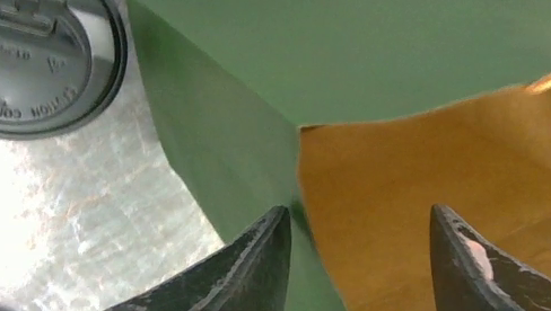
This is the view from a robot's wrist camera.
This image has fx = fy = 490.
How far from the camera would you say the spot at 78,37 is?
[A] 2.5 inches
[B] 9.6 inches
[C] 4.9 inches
[B]
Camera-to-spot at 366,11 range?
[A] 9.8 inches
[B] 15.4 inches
[A]
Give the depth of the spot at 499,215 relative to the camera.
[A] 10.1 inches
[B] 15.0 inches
[A]
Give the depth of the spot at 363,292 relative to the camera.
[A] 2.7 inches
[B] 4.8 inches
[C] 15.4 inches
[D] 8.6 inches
[D]
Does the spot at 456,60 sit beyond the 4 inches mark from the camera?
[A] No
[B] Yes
[B]
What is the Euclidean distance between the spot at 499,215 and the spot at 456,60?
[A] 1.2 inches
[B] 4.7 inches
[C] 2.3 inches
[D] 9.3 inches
[B]
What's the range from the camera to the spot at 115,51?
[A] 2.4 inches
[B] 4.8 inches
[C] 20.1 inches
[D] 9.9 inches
[D]
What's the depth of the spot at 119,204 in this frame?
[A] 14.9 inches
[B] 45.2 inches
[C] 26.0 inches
[A]
